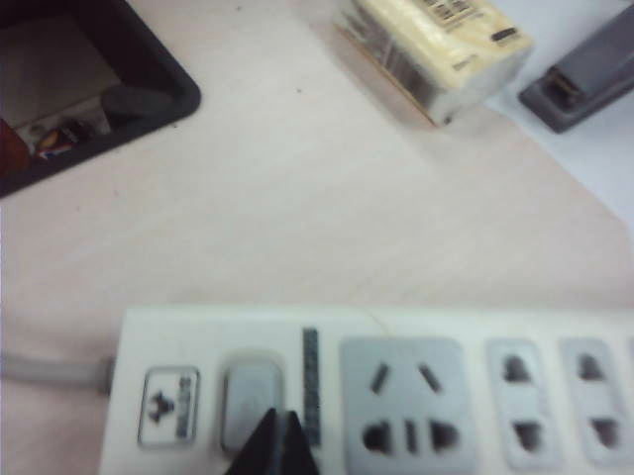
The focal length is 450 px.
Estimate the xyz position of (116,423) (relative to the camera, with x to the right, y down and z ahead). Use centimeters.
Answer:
(-4.8, 4.3, 10.4)

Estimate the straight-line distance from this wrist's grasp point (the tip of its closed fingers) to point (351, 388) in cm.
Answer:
2.6

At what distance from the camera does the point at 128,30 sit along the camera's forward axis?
0.20 m

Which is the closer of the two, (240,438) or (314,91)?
(240,438)

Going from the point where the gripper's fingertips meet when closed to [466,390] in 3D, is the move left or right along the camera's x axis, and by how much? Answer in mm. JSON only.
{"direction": "right", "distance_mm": 47}

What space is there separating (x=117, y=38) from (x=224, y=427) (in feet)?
0.57

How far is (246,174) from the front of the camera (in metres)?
0.18

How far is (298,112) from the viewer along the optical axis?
0.20 meters

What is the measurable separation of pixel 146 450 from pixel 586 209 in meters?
0.20

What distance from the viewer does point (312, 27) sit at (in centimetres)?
22.1

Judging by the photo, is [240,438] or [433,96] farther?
[433,96]

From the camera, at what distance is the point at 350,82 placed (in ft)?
0.69

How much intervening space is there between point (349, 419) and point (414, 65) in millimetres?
148

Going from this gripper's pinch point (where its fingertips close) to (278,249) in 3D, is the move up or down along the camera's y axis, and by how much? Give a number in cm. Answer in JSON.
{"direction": "up", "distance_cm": 3.4}

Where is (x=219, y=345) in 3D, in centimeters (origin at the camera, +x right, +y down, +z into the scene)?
(-2.7, 2.7, 11.5)

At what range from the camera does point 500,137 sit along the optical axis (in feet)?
0.69

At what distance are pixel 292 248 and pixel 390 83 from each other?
0.10 m

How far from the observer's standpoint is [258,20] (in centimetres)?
21.7

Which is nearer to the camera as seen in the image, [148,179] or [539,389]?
[539,389]

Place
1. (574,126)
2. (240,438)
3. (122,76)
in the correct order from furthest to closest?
(574,126), (122,76), (240,438)

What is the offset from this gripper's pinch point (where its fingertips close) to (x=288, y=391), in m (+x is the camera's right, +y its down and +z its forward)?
(0.000, 0.000, 0.018)

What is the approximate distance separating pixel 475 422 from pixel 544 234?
4.07 inches

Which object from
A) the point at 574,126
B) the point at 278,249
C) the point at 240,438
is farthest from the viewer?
the point at 574,126

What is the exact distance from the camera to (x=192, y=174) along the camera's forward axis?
0.17 m

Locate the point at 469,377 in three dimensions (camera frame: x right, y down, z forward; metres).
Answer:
(0.039, 0.038, 0.122)

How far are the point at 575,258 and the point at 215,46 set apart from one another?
7.16 inches

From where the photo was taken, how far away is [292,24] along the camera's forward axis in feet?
0.72
